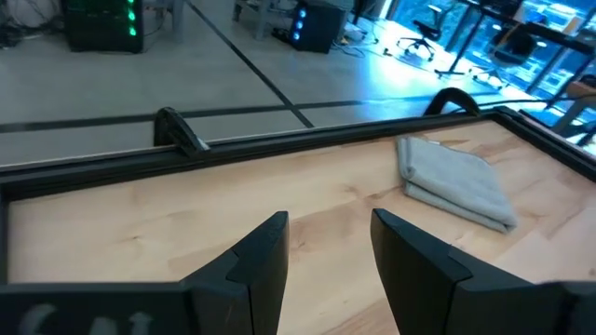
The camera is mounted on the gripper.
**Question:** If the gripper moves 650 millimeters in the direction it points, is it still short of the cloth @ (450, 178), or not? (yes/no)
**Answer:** no

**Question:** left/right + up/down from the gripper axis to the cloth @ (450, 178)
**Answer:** 192 millimeters to the right / 94 millimeters down

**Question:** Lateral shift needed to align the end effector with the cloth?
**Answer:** 192 millimeters to the right

